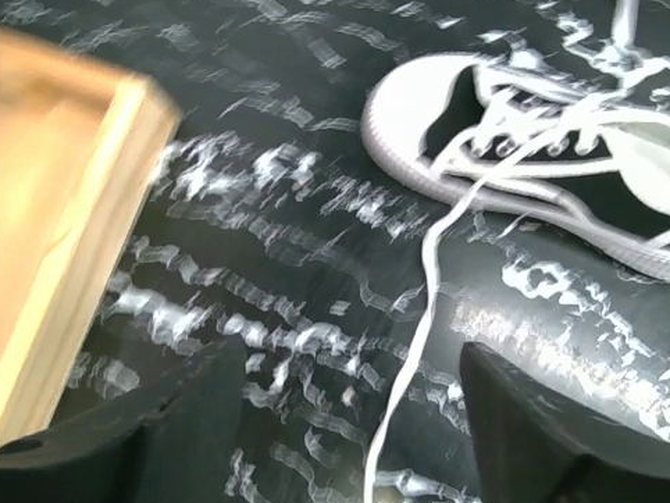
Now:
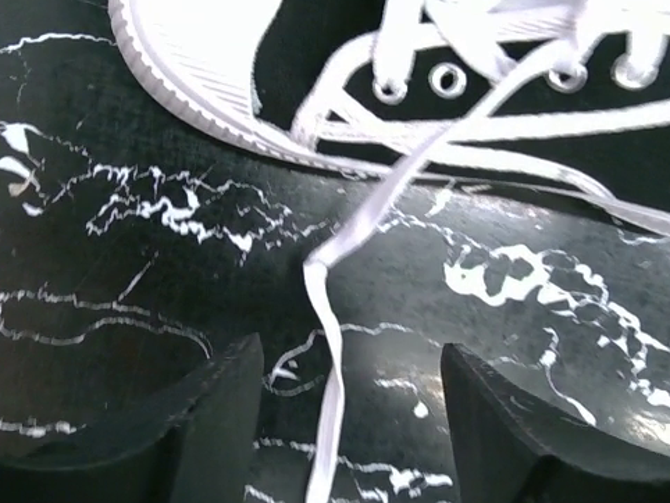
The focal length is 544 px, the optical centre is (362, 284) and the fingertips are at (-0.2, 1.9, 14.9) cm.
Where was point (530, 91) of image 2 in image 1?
[538, 154]
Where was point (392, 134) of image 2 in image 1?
[477, 171]
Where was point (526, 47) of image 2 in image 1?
[537, 134]
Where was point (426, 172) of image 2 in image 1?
[491, 197]
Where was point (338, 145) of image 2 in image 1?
[451, 176]
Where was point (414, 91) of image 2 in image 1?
[488, 152]
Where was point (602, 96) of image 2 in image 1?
[569, 158]
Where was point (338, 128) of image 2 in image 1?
[452, 166]
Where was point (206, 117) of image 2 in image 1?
[393, 160]
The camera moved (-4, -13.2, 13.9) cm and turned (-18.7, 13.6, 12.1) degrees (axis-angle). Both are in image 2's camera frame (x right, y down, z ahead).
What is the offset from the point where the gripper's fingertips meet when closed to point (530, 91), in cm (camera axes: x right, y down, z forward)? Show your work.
Same point in image 1: (538, 154)
Lens distortion: small
With the camera's turn undone = (538, 154) rotated by (18.7, -13.6, -12.1) degrees = (365, -72)
Shift in x = 365 - 530 = -165 px
Pixels from centre = 365 - 362 = 3 px
Depth = (focal length · move right - pixels from centre · move ahead) / shift = (544 · (-4) - 3 · 13.9) / (-165) = (-2176 - 41.7) / (-165) = -2217.7 / (-165) = 13.4 cm
Right of the camera = (x - centre x) · depth / focal length = (530 - 362) · 13.4 / 544 = 4.1 cm
Down from the camera = (y - centre y) · depth / focal length = (91 - 284) · 13.4 / 544 = -4.8 cm
From the fingertips = (right, down, depth) - fingertips = (4.1, -4.8, 13.4) - (-0.2, 1.9, 14.9) = (4.3, -6.7, -1.5) cm
Between the fingers? no
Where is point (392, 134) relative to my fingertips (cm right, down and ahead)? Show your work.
Same point in image 1: (477, 171)
Lens distortion: small
With the camera's turn undone = (477, 171) rotated by (18.7, -13.6, -12.1) degrees = (303, -42)
Shift in y = -42 - 134 = -176 px
Pixels from centre = -42 - 284 = -326 px
Depth = (focal length · move down - pixels from centre · move ahead) / shift = (544 · (-13.2) - (-326) · 13.9) / (-176) = (-7180.8 - (-4531.4)) / (-176) = -2649.4 / (-176) = 15.1 cm
Right of the camera = (x - centre x) · depth / focal length = (392 - 362) · 15.1 / 544 = 0.8 cm
Down from the camera = (y - centre y) · depth / focal length = (134 - 284) · 15.1 / 544 = -4.2 cm
From the fingertips = (right, down, depth) - fingertips = (0.8, -4.2, 15.1) - (-0.2, 1.9, 14.9) = (1.0, -6.1, 0.2) cm
Between the fingers? no
